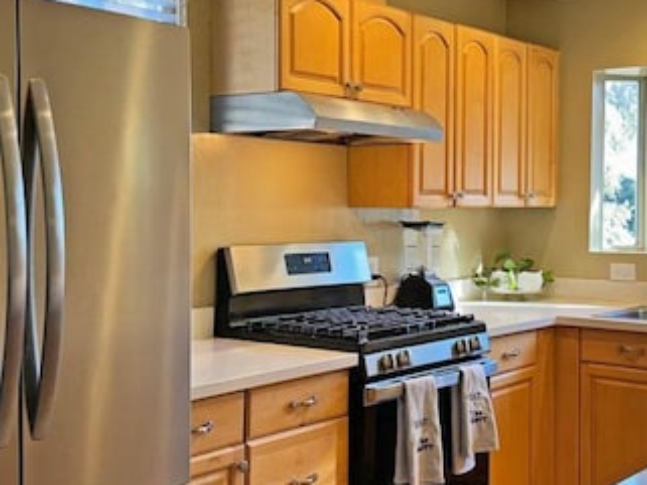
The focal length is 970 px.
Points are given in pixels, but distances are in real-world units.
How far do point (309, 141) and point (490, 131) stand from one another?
95cm

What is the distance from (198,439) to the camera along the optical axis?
2.56m

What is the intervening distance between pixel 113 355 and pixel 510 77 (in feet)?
9.31

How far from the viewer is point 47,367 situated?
77.0 inches

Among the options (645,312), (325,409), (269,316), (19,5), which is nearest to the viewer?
(19,5)

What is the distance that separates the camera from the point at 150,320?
220 cm

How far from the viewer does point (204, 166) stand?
11.1ft

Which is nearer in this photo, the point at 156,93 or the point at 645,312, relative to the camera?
the point at 156,93

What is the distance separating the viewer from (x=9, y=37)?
192 cm

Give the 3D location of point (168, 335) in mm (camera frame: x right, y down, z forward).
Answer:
(-347, 208, 2239)

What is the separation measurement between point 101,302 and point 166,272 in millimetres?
185

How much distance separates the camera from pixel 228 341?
3328 millimetres

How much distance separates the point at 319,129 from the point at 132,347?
52.0 inches

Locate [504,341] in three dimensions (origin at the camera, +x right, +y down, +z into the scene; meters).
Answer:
(0.72, 0.39, 3.79)

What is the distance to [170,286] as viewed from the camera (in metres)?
2.24

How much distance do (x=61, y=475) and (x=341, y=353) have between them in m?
1.16

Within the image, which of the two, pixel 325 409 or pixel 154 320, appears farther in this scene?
pixel 325 409

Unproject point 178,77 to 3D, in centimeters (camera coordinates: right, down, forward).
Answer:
(-33, -38, 226)

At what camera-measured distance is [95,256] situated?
2.08m

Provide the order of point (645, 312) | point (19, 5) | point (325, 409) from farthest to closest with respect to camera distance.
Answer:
point (645, 312)
point (325, 409)
point (19, 5)

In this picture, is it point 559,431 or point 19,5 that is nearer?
point 19,5

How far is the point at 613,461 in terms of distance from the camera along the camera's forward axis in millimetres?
3962

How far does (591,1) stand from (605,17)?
12 centimetres
